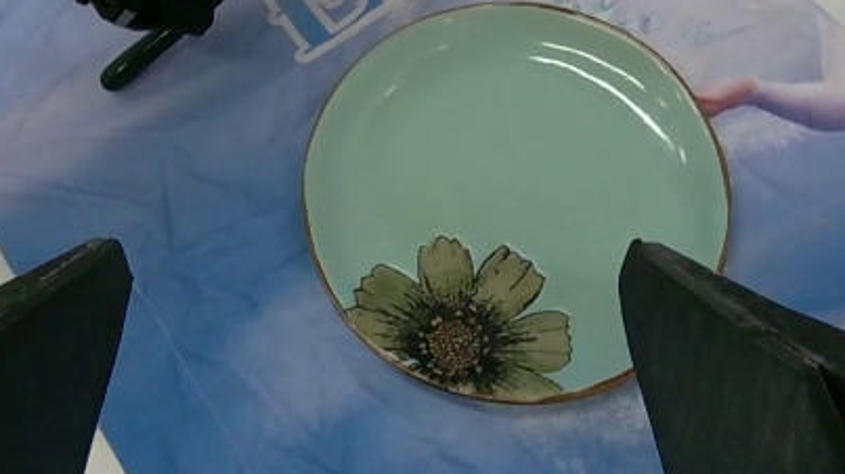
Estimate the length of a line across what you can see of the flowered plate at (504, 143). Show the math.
Physical span ≈ 19.5 cm
Edge pixels: (378, 350), (641, 44)
Apparent span = √((641 - 378)² + (350 - 44)²) = 403 px
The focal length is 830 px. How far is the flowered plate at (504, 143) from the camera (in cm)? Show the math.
Distance from the camera = focal length · physical span / apparent span = 830 · 19.5 / 403 = 40.2 cm
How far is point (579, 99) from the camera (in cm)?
41.5
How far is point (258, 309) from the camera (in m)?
0.394
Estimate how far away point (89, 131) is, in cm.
44.6
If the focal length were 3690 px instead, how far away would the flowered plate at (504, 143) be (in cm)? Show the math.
Distance from the camera = focal length · physical span / apparent span = 3690 · 19.5 / 403 = 178.5 cm
